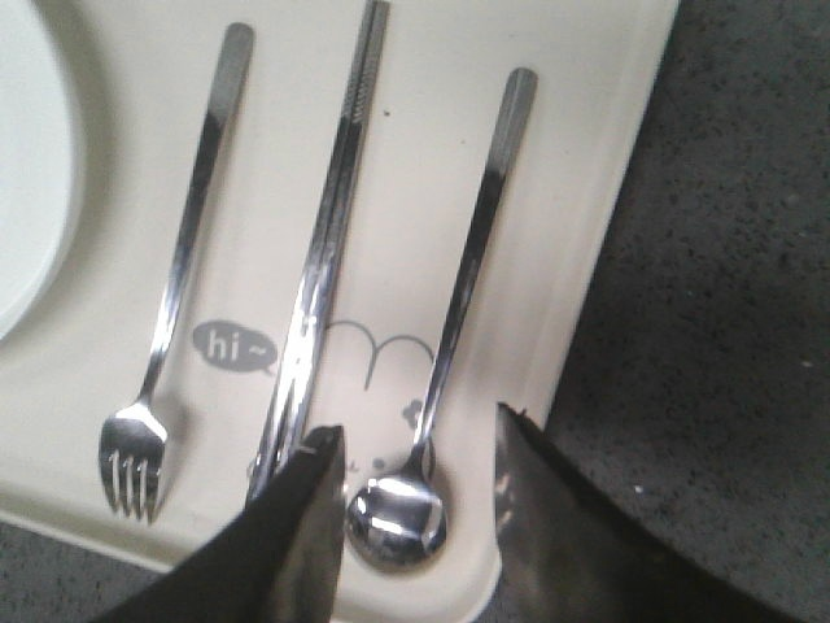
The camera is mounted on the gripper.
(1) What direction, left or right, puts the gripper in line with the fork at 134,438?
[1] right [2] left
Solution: [2] left
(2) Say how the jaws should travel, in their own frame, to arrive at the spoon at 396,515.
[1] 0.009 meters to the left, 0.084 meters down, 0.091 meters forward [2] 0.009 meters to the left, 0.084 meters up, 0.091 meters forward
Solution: [1] 0.009 meters to the left, 0.084 meters down, 0.091 meters forward
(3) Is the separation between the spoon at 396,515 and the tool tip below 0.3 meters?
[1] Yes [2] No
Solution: [1] Yes
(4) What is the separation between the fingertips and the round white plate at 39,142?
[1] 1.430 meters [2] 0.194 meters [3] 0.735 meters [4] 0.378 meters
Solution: [2] 0.194 meters
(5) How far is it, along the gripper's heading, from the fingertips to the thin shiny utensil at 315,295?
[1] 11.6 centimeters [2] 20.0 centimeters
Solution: [1] 11.6 centimeters
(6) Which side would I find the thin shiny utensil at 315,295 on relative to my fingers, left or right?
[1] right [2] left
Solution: [2] left
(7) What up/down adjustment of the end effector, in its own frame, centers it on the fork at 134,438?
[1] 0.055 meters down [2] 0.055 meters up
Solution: [1] 0.055 meters down
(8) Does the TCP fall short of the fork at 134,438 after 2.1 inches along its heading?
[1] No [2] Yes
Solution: [2] Yes
